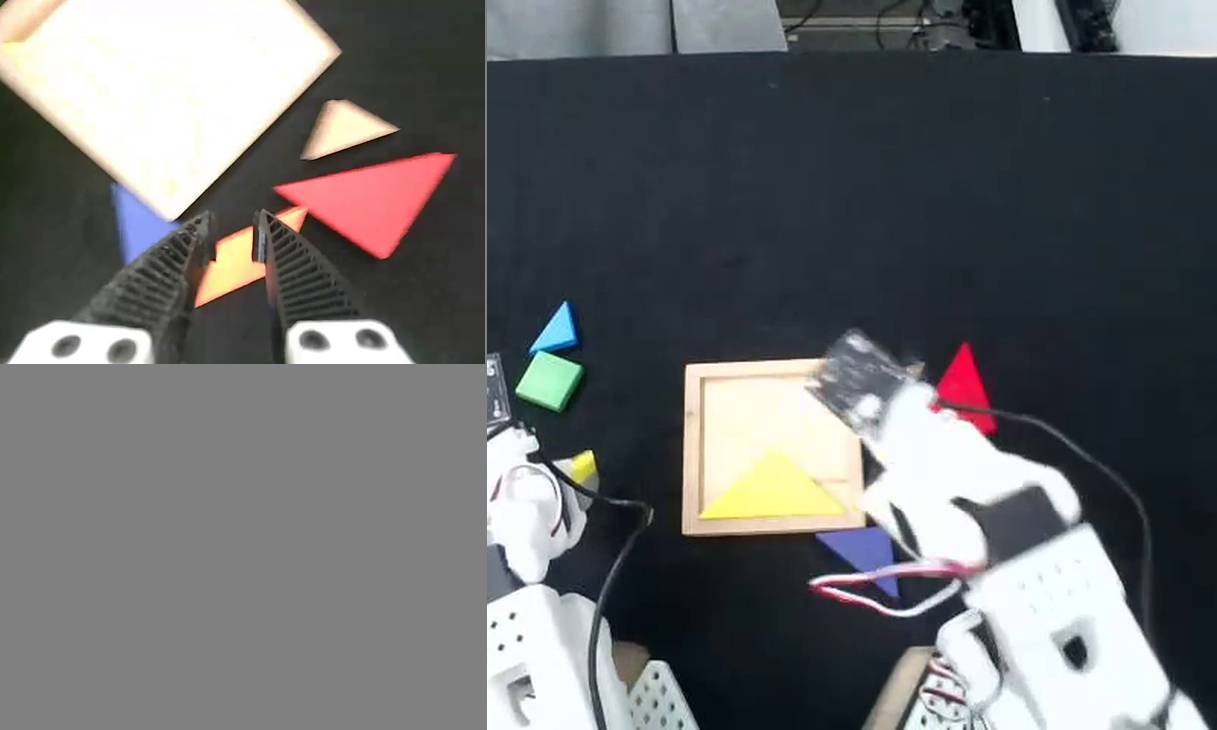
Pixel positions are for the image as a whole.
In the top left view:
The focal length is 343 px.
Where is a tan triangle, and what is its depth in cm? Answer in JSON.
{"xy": [345, 127], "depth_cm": 18.0}
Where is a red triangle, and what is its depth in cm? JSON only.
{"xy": [375, 199], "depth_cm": 18.1}
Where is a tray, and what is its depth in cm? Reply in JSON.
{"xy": [167, 84], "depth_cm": 17.0}
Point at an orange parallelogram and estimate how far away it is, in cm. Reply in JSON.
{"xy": [242, 265], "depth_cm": 17.2}
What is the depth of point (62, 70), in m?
0.16
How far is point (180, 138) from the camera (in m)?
0.17
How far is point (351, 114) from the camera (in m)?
0.18
